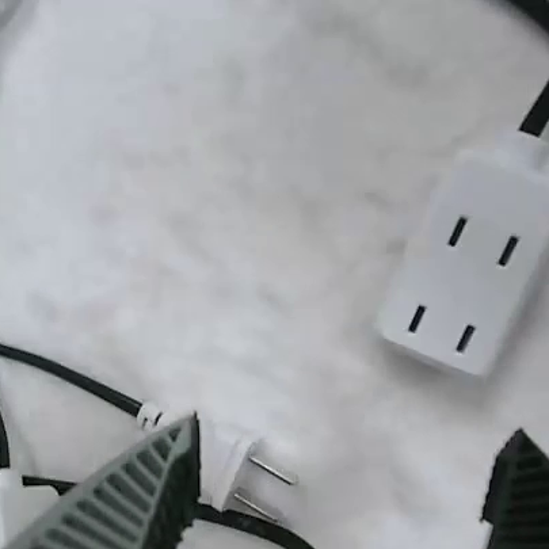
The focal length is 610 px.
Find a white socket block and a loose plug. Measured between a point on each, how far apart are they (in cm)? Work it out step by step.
White socket block: at (473, 263), depth: about 14.9 cm
Loose plug: at (224, 465), depth: about 18.4 cm
Gap in the image plane: about 8.4 cm
Depth gap = 18.4 - 14.9 = 3.5 cm
Straight-line distance = sqrt(gap in the image plane^2 + depth gap^2) = sqrt(8.4^2 + 3.5^2) = 9.1 cm
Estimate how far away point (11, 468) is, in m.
0.225
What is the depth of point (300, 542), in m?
0.184
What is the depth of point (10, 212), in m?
0.208
